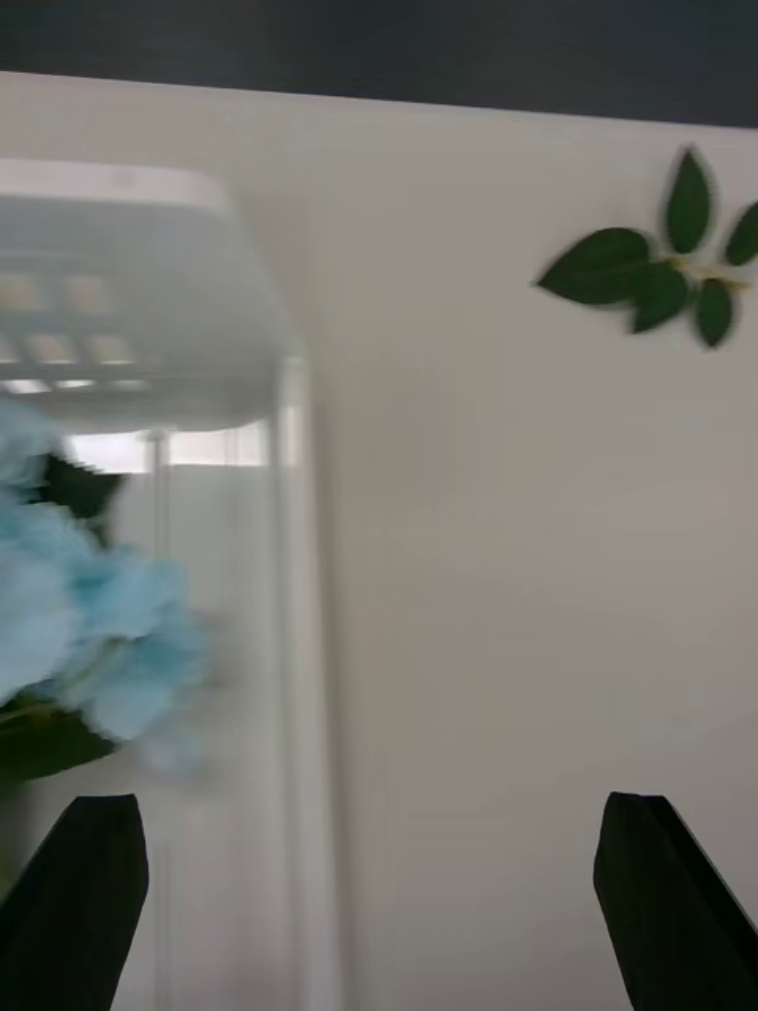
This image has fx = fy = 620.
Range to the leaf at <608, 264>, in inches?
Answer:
14.6 in.
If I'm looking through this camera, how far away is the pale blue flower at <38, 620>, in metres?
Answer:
0.193 m.
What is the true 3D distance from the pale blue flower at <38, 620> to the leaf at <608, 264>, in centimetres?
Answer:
35.3 cm.
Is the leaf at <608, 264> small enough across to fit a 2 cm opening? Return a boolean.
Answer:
False
